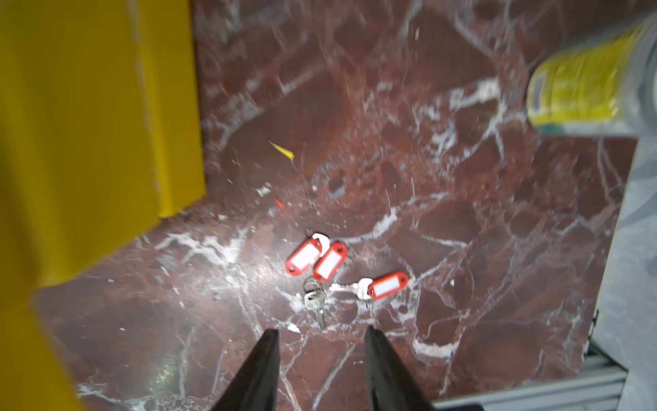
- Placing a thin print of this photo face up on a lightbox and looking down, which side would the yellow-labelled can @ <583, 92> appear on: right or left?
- right
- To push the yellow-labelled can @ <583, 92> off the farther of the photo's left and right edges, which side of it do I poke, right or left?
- right
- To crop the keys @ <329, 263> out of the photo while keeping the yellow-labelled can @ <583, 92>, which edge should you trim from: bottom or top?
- bottom
